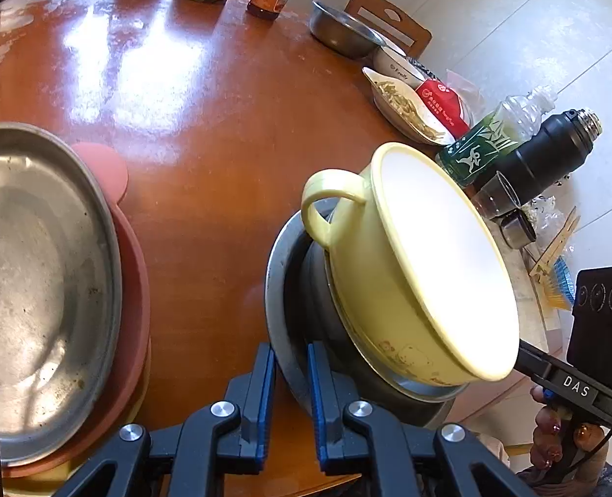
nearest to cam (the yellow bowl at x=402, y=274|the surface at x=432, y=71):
The yellow bowl at x=402, y=274.
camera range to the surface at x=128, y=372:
8.9 cm.
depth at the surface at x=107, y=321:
9.2 cm.
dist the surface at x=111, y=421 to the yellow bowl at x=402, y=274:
11.2 cm.
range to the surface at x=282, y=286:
12.1 cm.
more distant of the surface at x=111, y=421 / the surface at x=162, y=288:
The surface at x=162, y=288.
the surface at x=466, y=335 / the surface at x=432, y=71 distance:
136.0 cm.
